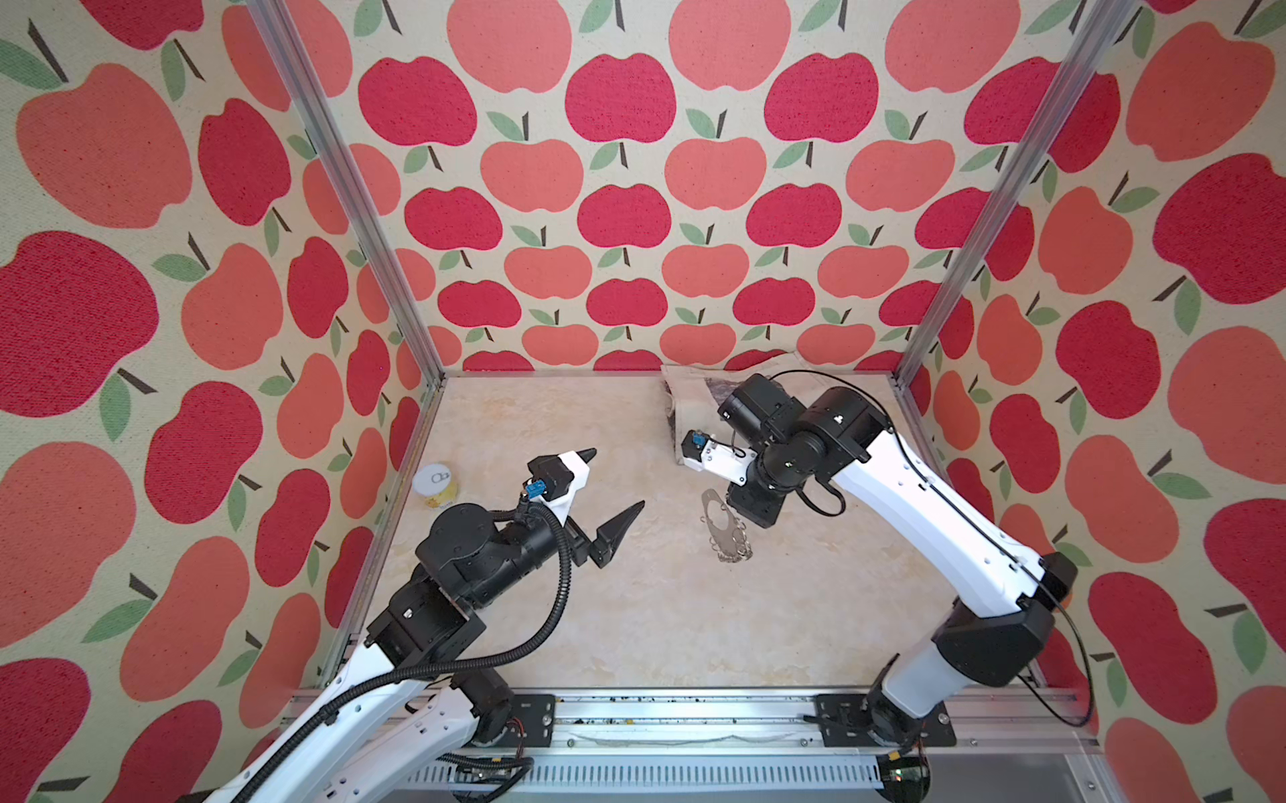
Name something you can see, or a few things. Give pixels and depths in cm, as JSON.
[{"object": "yellow tin can", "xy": [433, 482], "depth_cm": 97.2}]
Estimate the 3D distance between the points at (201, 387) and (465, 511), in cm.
42.9
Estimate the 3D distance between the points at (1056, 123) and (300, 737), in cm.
129.2
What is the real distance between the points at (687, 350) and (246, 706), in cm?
103.8
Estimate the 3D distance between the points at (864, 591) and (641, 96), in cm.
95.0
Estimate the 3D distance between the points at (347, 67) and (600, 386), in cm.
74.7
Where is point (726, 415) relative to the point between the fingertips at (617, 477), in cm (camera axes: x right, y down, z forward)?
12.8, -7.5, -3.4
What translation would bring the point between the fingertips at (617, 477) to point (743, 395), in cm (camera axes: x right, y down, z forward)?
14.3, -9.8, -6.1
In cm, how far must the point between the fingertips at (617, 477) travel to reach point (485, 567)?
19.3
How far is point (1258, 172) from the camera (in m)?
0.538
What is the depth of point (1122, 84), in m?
0.707
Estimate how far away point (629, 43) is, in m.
0.775
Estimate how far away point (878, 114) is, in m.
0.847
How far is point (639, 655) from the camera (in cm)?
81.7
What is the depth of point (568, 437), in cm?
112.4
